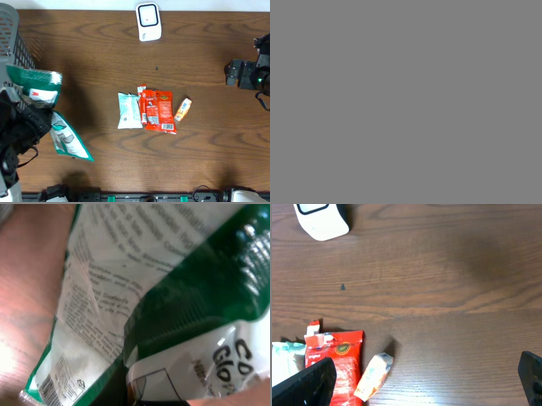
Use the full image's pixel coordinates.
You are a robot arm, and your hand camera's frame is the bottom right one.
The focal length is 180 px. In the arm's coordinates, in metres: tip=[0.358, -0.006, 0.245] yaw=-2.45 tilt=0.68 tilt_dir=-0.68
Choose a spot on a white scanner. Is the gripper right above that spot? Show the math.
White scanner: pixel (320, 220)
Where the gripper would land: (444, 355)
Offset right in the picture ≈ -0.247 m
Offset up in the picture ≈ 0.267 m
Picture right, in the arm's axes = (cos(yaw), sin(yaw)) = (cos(-2.45), sin(-2.45)) = (-0.770, -0.638)
Picture up, in the arm's axes = (-sin(yaw), cos(yaw)) = (0.638, -0.770)
Move = offset right × picture right + offset up × picture up = -0.247 × (-0.770, -0.638) + 0.267 × (0.638, -0.770) = (0.361, -0.048) m
Target = tip + move = (0.358, -0.006) + (0.361, -0.048) = (0.719, -0.054) m
Length of the move = √(0.361² + (-0.048)²) = 0.364 m
Lined up (within 0.02 m)? 0.364 ≥ 0.02, so no
